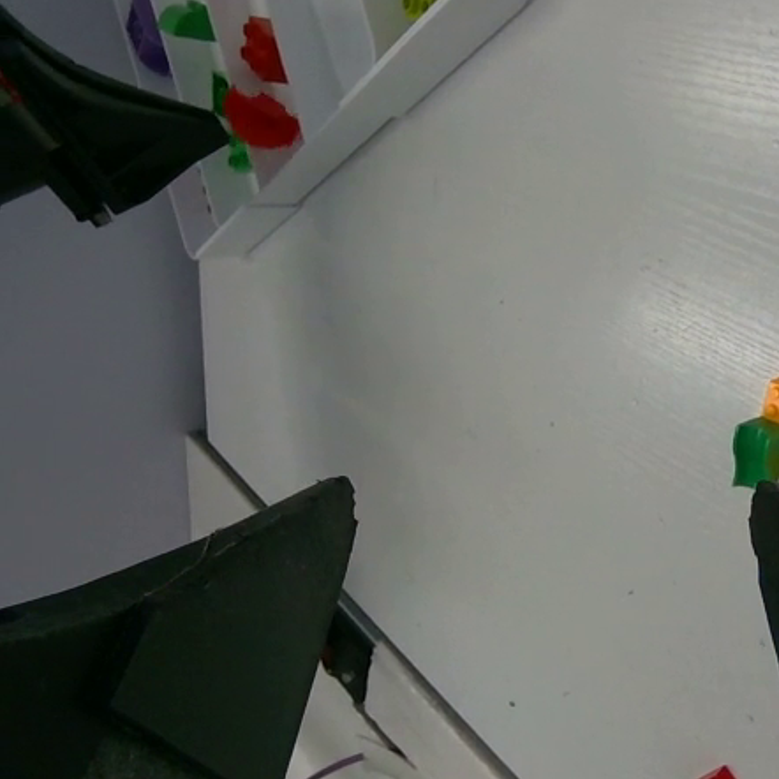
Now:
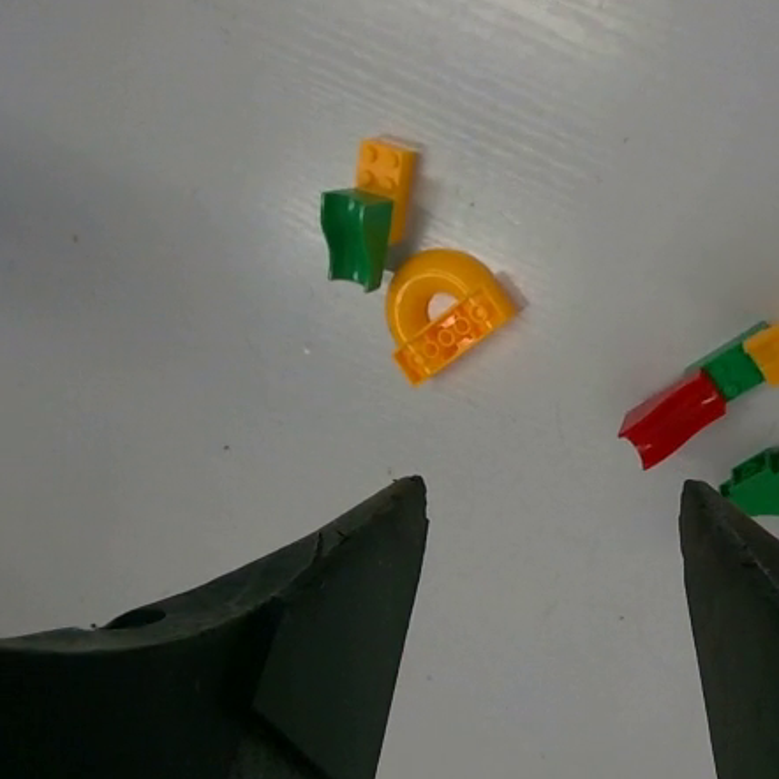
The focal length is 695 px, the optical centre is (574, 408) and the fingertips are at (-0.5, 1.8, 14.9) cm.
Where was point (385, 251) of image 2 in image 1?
out of view
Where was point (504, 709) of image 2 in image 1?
out of view
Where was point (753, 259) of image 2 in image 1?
out of view
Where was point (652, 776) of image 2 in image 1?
out of view
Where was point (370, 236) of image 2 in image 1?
[772, 458]
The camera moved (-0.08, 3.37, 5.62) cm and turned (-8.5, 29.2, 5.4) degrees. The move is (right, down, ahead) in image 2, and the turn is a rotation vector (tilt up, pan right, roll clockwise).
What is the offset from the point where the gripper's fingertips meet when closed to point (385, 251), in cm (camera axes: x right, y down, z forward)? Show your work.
Match in image 1: out of view, so can't triangulate
Estimated depth ≈ 23.9 cm
Right of the camera = (x − centre x) × depth ÷ focal length = (385 − 574) × 23.9 ÷ 695 = -6.5 cm
Down from the camera = (y − centre y) × depth ÷ focal length = (251 − 408) × 23.9 ÷ 695 = -5.4 cm
From the fingertips = (right, down, depth) − fingertips = (-6.5, -5.4, 23.9) − (-0.5, 1.8, 14.9) = (-6.0, -7.2, 9.0) cm
Would closing now pinch that exact spot? no
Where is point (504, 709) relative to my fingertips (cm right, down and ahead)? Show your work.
Match in image 1: out of view, so can't triangulate
Estimated depth ≈ 32.7 cm
Right of the camera = (x − centre x) × depth ÷ focal length = (504 − 574) × 32.7 ÷ 695 = -3.3 cm
Down from the camera = (y − centre y) × depth ÷ focal length = (709 − 408) × 32.7 ÷ 695 = 14.2 cm
From the fingertips = (right, down, depth) − fingertips = (-3.3, 14.2, 32.7) − (-0.5, 1.8, 14.9) = (-2.8, 12.4, 17.8) cm
Would closing now pinch that exact spot? no
